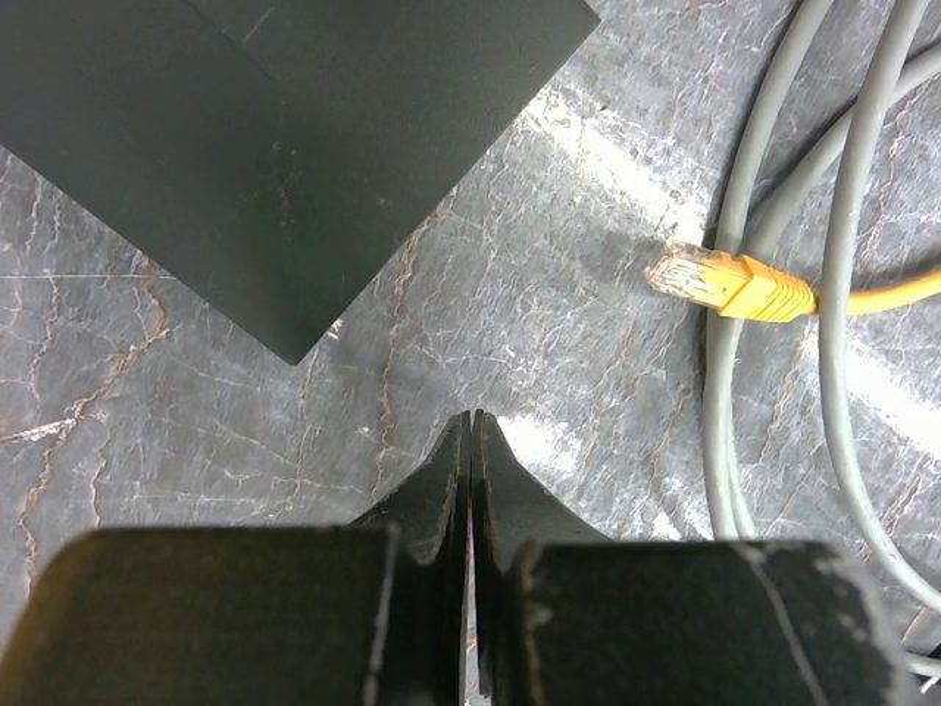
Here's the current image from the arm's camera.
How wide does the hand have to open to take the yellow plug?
0.015 m
